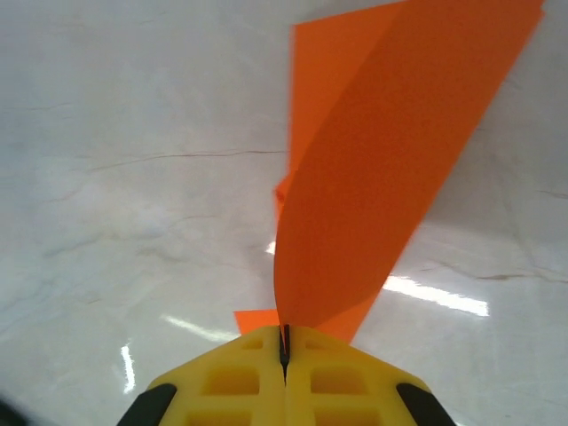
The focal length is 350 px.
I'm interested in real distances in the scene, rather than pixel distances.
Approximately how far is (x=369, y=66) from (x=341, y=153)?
0.097 ft

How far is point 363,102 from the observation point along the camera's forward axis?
0.11 meters

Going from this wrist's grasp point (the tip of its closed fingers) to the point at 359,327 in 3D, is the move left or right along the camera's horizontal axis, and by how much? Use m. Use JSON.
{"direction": "right", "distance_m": 0.032}

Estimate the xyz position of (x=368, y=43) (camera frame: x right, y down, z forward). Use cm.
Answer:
(2.8, -5.3, 10.8)

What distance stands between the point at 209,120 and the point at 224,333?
10.4 cm

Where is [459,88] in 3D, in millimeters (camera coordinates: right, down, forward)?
(53, -37, 103)

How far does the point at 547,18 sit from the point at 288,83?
0.07 m

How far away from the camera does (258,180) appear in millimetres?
140

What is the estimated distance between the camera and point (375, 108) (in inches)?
4.47

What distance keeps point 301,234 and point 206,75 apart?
72mm

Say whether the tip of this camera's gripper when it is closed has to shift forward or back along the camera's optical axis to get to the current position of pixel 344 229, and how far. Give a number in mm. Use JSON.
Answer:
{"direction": "forward", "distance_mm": 38}

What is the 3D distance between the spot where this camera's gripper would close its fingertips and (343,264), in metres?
0.05

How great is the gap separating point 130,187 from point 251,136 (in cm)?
7.3

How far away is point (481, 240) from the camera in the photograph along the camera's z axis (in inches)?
4.50

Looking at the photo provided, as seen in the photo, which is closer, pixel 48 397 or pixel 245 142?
pixel 245 142

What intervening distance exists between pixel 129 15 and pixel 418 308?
0.529 ft

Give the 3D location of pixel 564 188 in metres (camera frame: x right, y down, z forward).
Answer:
(0.083, -0.007, 0.101)

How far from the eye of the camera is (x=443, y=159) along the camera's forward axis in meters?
0.11

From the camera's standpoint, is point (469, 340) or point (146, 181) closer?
point (469, 340)

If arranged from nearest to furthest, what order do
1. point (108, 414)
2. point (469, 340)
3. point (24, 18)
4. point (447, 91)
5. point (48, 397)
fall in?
point (447, 91), point (469, 340), point (24, 18), point (108, 414), point (48, 397)

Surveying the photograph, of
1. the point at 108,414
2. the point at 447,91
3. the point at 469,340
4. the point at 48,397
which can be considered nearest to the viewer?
the point at 447,91

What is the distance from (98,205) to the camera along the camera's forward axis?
18.2cm

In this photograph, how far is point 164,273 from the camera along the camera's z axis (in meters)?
0.18

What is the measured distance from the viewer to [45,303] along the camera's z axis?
23.4 centimetres

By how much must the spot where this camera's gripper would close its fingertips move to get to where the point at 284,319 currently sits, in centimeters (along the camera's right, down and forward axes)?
(0.1, 1.1, 5.9)

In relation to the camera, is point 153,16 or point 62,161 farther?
point 62,161

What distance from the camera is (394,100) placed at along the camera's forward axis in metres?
0.11
